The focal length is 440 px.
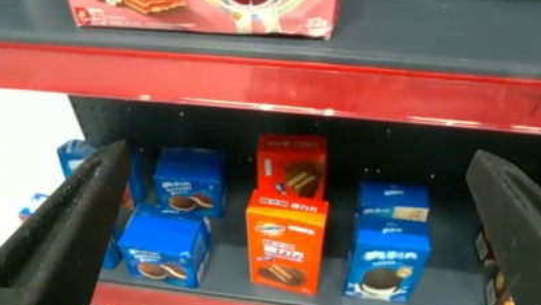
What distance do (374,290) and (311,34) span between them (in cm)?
43.4

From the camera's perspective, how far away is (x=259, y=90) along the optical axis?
36.7 centimetres

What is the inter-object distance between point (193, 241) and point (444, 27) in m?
0.417

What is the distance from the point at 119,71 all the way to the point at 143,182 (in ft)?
1.472

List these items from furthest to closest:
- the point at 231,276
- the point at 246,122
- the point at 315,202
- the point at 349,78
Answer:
the point at 246,122, the point at 231,276, the point at 315,202, the point at 349,78

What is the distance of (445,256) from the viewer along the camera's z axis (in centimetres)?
72.5

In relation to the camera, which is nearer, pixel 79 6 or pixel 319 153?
pixel 79 6

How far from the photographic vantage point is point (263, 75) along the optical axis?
1.187 feet

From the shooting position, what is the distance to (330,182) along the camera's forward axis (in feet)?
2.728

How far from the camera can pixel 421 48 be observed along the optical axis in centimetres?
36.8

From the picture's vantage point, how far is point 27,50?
0.378m

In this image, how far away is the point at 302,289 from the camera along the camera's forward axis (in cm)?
66.4

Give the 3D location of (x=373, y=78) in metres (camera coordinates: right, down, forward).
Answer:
(0.082, -0.058, 0.354)

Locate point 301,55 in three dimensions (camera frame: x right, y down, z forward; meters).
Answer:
(0.025, -0.077, 0.362)

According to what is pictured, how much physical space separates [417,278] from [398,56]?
37.9cm

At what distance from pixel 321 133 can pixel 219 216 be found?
238 millimetres

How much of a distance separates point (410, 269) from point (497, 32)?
34.1cm

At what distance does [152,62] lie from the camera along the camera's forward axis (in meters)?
0.368

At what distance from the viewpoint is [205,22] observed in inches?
14.75

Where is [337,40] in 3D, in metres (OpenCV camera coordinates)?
(0.056, -0.093, 0.379)

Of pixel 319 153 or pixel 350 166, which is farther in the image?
pixel 350 166

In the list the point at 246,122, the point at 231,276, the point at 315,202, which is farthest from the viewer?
the point at 246,122

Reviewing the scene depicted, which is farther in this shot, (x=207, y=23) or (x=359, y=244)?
(x=359, y=244)
